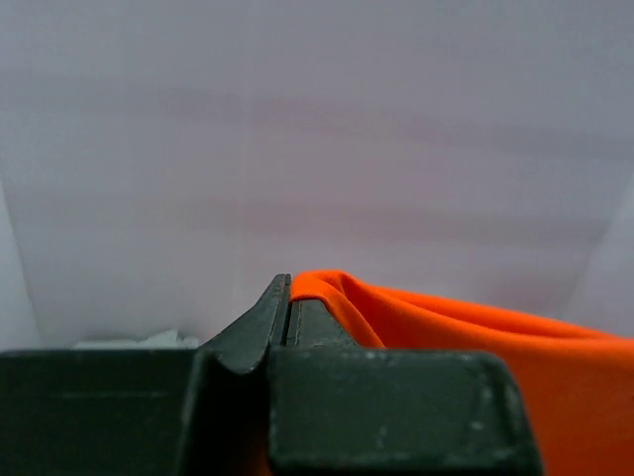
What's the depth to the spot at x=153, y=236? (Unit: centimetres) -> 70.2 cm.
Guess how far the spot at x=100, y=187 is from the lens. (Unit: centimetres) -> 64.5 cm.
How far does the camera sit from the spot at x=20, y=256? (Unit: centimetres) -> 67.6 cm.
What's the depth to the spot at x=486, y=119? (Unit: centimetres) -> 69.8 cm.
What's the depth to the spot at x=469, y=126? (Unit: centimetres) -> 69.9 cm.
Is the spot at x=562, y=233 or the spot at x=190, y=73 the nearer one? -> The spot at x=190, y=73.
